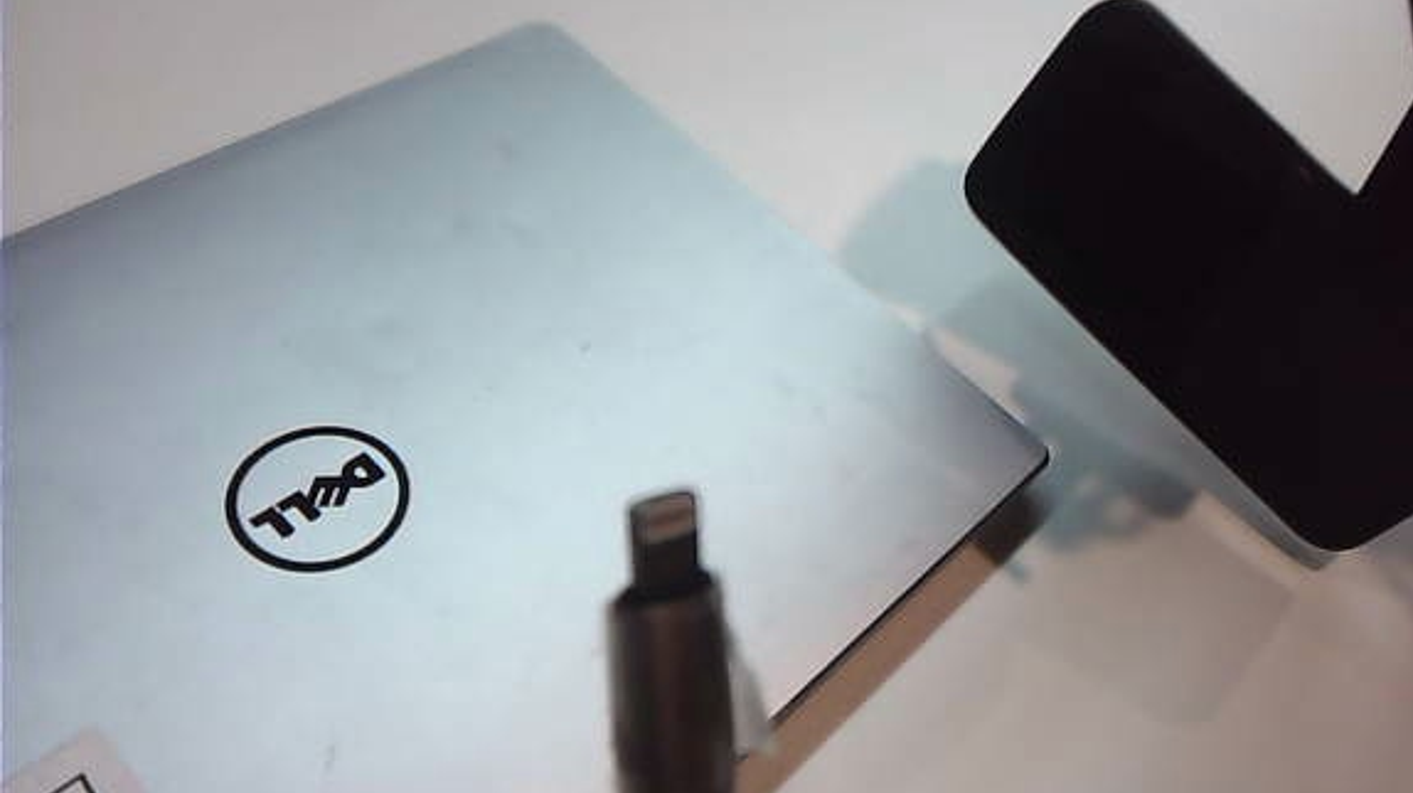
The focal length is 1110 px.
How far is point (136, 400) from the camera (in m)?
0.272
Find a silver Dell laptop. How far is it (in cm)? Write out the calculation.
Pixel: (353, 378)
Endpoints: (111, 743), (718, 171)
Span in pixels = √((718 - 111)² + (743 - 171)²) = 834 px
Physical span ≈ 22.7 cm
Distance from the camera = focal length × physical span / span in pixels = 1110 × 22.7 / 834 = 30.2 cm
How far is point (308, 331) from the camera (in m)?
0.293
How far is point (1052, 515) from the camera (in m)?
0.332
